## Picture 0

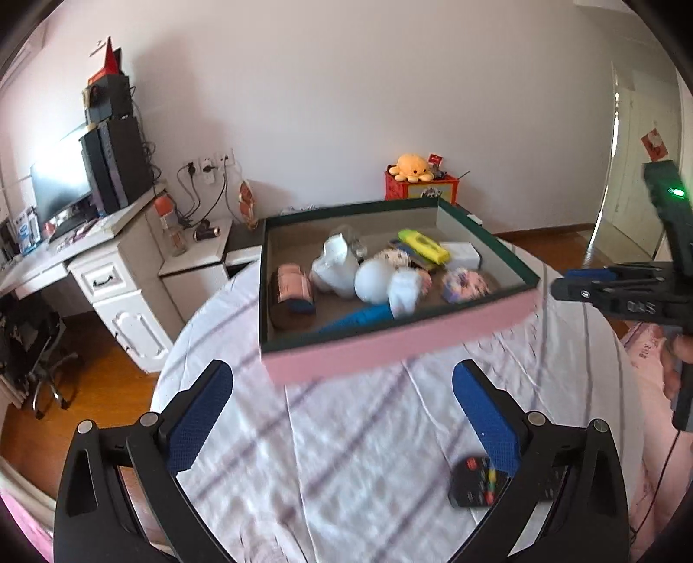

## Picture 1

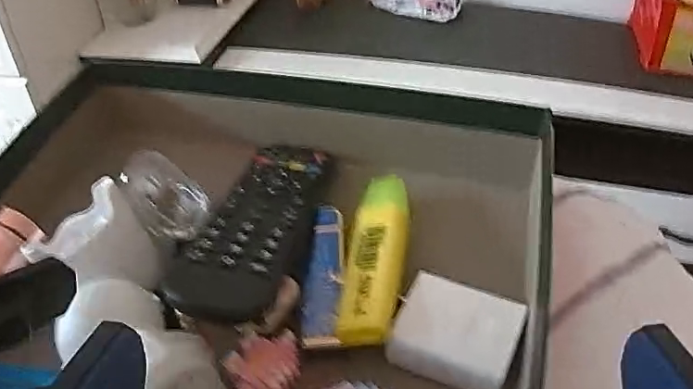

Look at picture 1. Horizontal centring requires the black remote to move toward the right.
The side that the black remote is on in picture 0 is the right.
